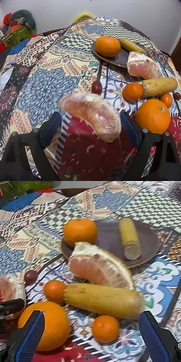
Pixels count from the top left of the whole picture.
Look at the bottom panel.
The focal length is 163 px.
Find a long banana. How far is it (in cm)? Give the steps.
Location: (103, 300)
Edges: (101, 314), (106, 286)
Apparent size = √((106 − 101)² + (314 − 286)²) = 28 px
Actual size ≈ 3.4 cm
Depth = focal length × actual size / apparent size = 163 × 3.4 / 28 = 19.8 cm
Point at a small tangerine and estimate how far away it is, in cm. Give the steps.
Location: (105, 328)
Edges: (91, 329), (119, 329)
Apparent size = 119 − 91 = 28 px
Actual size ≈ 3.2 cm
Depth = focal length × actual size / apparent size = 163 × 3.2 / 28 = 18.6 cm
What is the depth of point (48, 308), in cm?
17.6
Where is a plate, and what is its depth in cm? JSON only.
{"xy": [148, 246], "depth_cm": 28.7}
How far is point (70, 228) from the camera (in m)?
0.29
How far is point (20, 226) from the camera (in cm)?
42.6
